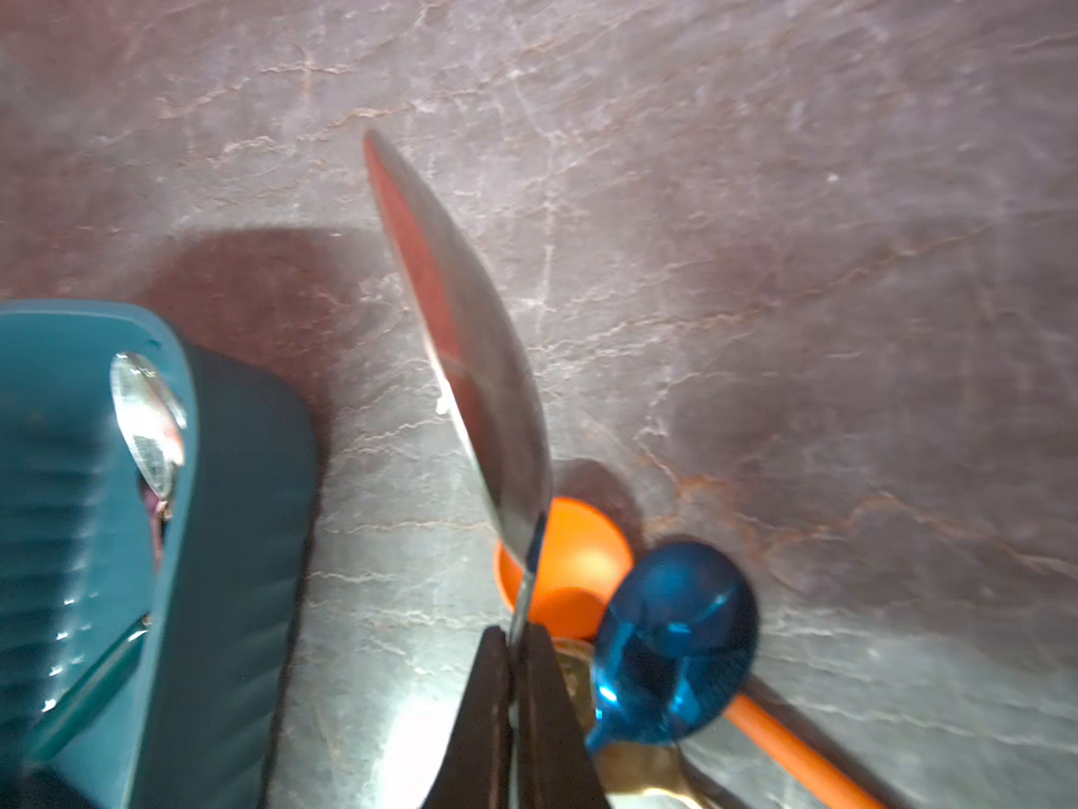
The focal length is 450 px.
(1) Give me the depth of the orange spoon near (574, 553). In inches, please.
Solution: 6.0 inches from the camera.
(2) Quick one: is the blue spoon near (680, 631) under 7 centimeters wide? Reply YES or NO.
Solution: YES.
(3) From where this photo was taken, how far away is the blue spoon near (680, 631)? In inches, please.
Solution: I'd estimate 5.2 inches.
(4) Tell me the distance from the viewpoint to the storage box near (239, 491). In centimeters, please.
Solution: I'd say 14.8 centimeters.
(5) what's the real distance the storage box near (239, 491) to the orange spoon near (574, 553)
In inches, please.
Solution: Roughly 4.4 inches.
